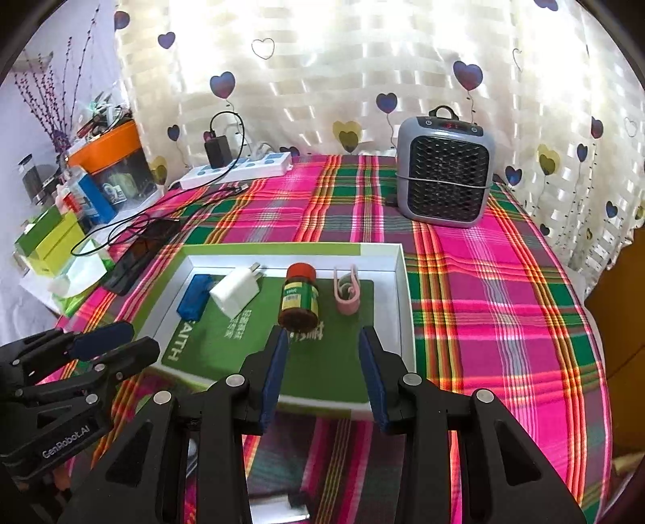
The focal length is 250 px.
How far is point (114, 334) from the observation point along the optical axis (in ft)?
0.428

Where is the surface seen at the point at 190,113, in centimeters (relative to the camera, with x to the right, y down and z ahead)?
(-31.7, -38.2, 45.5)

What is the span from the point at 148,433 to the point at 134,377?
0.620 feet

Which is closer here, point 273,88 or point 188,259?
point 188,259

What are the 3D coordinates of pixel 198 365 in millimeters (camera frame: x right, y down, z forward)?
(-104, 81, 183)

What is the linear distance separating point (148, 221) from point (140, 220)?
4.8 centimetres

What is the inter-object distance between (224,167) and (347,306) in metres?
0.428

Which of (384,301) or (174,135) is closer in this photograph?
(384,301)

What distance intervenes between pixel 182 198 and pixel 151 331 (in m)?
0.345

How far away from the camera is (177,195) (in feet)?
1.525

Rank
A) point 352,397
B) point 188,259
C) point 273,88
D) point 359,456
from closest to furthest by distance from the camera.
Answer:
point 359,456 → point 352,397 → point 188,259 → point 273,88

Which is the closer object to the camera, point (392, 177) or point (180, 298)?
point (180, 298)

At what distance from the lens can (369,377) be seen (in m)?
0.091

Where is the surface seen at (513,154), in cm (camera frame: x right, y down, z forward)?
(39.9, -23.8, 35.6)

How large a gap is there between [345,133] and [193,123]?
375 millimetres

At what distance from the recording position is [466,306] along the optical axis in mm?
197

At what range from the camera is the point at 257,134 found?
489 millimetres

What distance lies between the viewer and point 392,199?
338 mm

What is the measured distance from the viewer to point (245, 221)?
337 millimetres

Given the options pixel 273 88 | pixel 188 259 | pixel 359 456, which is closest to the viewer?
pixel 359 456

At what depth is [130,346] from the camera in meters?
0.113

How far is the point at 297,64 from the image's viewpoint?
0.357 metres

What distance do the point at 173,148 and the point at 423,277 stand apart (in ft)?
2.065
